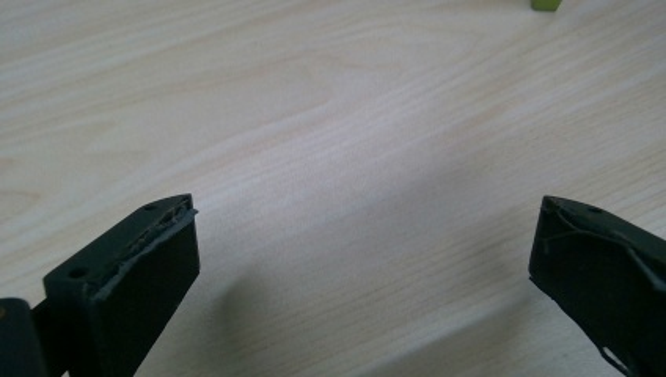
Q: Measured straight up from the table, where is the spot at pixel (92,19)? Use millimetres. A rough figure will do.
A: Approx. 0 millimeters
